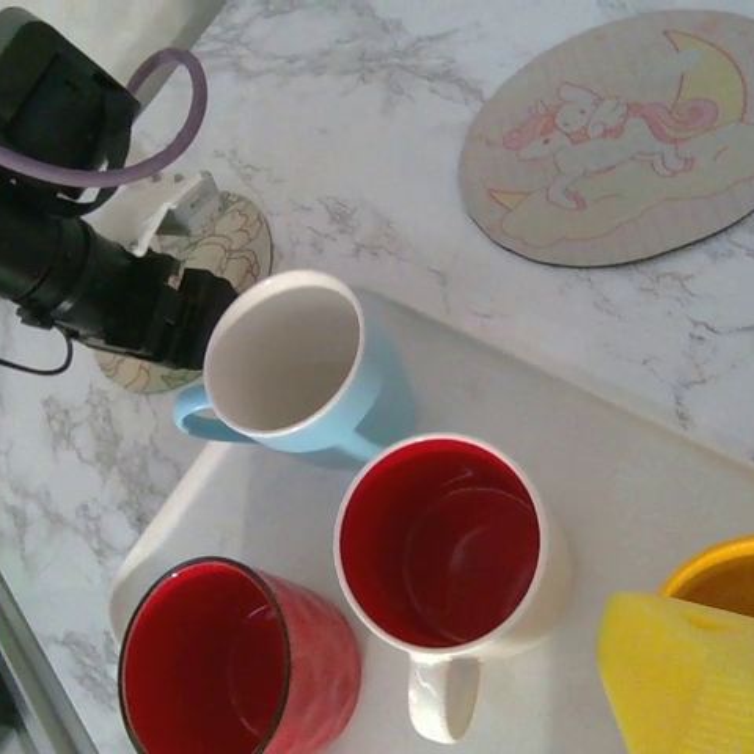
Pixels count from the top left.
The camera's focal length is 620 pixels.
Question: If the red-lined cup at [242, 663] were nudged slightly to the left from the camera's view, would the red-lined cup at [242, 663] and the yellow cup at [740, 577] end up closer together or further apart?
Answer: further apart

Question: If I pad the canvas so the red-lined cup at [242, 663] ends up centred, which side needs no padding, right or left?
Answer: right

